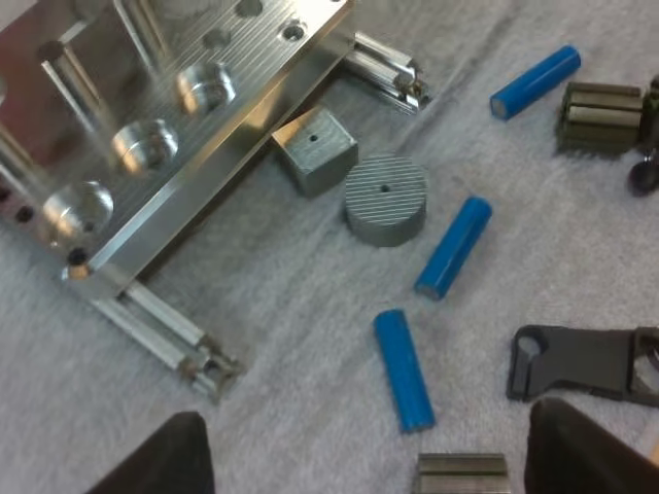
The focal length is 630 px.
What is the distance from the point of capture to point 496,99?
1.344ft

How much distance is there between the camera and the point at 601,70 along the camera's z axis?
0.428 m

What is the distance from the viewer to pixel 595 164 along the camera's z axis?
0.396 m

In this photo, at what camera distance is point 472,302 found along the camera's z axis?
0.363m

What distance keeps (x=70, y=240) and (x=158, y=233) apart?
4.6cm

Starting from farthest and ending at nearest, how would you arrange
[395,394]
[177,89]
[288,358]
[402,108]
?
[402,108]
[177,89]
[288,358]
[395,394]

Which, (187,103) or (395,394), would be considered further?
(187,103)

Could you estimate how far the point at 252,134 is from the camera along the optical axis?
38.9 cm

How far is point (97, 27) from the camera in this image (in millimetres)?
411

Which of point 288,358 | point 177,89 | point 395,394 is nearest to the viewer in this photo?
point 395,394

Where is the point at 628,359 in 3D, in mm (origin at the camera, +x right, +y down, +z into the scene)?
(148, 52, 326)

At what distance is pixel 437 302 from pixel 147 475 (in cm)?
29.5

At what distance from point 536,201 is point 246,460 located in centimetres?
22.9

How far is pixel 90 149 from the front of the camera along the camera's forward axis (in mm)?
369

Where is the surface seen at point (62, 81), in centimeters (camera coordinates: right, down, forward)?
(-15.8, -10.0, 35.7)

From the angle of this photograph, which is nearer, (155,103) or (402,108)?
(155,103)

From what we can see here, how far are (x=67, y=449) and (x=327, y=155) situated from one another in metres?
0.224

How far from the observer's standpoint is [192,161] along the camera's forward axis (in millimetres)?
360

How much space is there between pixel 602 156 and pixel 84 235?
313 millimetres

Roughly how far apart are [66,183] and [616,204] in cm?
32.3

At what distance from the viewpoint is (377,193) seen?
37.0 cm

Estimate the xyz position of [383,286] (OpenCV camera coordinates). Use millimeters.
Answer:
(25, 17, 373)

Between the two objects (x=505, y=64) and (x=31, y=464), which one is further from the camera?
(x=505, y=64)
